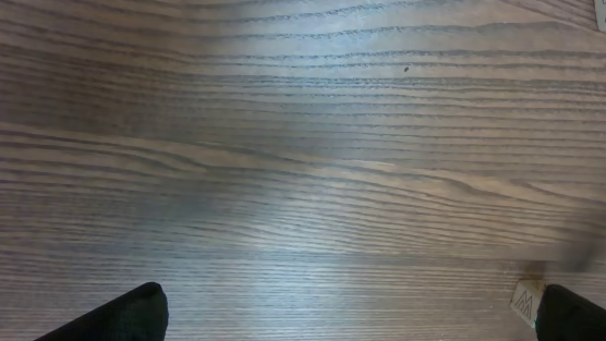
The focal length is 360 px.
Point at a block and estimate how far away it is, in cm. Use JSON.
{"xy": [528, 292], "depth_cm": 31.8}
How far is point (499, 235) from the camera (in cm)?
30.3
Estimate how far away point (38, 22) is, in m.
0.18
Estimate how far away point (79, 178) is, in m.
0.20
